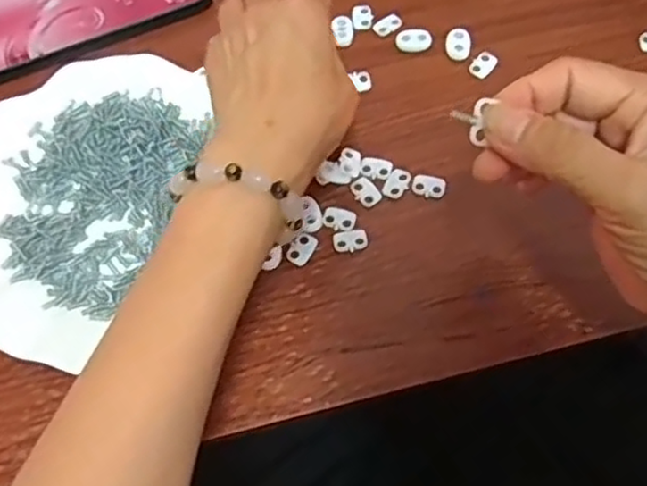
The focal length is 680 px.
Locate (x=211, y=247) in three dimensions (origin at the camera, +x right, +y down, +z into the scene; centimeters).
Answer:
(-4.6, 0.2, 28.2)

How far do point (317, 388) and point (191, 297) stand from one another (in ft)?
0.369

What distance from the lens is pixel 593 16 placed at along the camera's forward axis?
441 mm

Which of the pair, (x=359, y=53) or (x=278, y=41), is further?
(x=359, y=53)

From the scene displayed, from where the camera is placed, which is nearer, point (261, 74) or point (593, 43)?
point (261, 74)

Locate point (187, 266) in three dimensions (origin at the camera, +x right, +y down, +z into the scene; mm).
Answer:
(-55, 9, 278)

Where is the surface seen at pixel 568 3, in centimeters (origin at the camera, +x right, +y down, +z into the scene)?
(16.3, -16.0, 44.9)

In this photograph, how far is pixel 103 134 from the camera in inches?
16.15

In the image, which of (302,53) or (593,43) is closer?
(302,53)

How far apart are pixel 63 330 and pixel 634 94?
0.953ft

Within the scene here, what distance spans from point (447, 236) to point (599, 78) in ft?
0.459

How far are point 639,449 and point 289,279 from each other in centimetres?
32.0

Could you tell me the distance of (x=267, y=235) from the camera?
298 mm

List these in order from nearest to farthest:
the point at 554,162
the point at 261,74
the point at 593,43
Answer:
the point at 554,162, the point at 261,74, the point at 593,43

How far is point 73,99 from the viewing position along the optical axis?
1.362 feet

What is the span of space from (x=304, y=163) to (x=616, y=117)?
138mm

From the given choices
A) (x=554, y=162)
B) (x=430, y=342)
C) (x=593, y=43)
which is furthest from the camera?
(x=593, y=43)

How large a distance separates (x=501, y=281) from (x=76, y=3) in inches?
12.97

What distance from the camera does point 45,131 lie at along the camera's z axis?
411mm

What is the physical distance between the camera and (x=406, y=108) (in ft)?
1.390

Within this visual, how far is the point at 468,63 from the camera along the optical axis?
0.430 metres

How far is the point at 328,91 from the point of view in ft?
1.111

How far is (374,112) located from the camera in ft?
1.385
